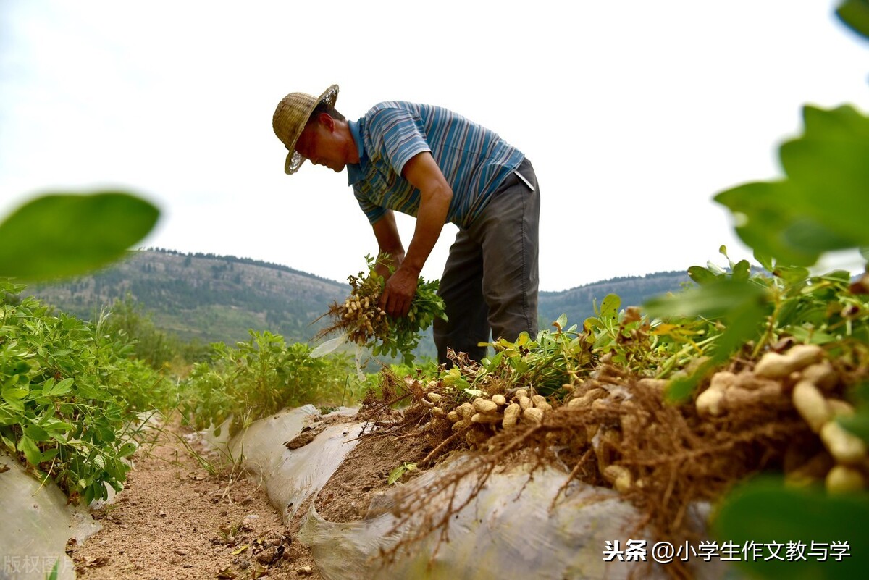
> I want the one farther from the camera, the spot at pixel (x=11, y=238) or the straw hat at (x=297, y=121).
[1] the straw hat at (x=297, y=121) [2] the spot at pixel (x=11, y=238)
1
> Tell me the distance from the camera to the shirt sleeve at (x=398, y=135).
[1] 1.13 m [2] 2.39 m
2
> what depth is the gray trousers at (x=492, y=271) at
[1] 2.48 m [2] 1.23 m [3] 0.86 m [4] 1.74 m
1
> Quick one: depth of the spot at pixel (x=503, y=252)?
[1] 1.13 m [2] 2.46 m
2
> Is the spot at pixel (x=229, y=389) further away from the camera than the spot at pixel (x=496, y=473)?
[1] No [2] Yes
2
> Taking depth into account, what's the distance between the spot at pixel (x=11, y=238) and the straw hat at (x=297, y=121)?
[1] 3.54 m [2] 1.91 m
2
